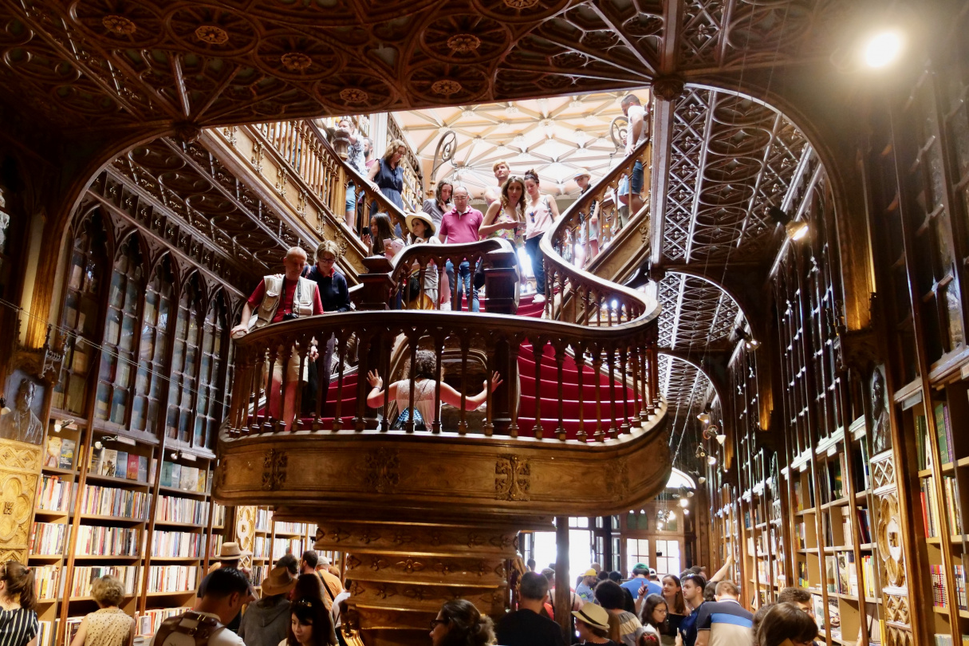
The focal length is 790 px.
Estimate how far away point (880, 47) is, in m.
3.494
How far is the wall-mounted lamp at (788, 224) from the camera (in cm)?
500.8
